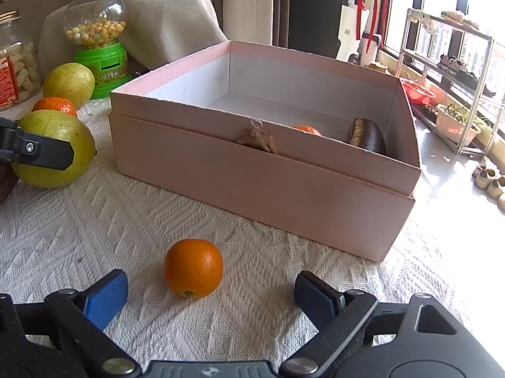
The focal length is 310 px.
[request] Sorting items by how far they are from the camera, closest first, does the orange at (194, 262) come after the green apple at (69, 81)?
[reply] no
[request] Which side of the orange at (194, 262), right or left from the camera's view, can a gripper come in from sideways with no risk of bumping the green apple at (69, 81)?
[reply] right
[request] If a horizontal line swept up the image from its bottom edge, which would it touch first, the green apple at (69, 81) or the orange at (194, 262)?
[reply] the orange
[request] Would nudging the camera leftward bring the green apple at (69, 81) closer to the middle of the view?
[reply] yes
